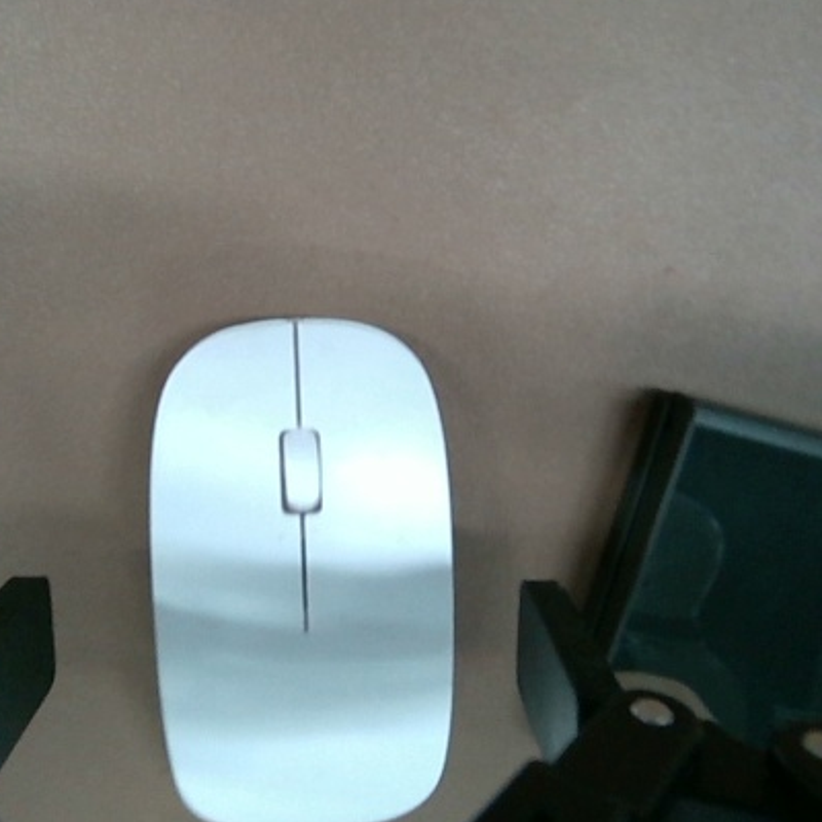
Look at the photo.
The glossy black phone at 794,568 is positioned to the gripper's right.
The horizontal and vertical correction to target the white mouse at 301,559 is 0.1 in to the right and 0.8 in up.
Viewed through the wrist-mounted camera, the glossy black phone at 794,568 is displaced vertically from the gripper's boresight by 0.6 in up.
